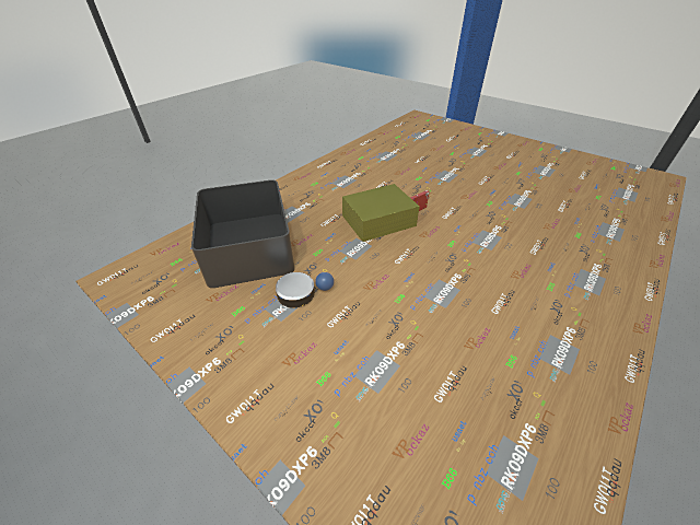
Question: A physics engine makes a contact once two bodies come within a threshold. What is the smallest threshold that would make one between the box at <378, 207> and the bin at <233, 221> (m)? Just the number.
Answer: 0.169

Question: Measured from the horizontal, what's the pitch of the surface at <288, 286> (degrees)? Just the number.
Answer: 0

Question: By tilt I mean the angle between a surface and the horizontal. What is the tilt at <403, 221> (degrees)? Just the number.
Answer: 90

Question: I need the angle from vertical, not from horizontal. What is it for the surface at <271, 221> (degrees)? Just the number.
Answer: 90

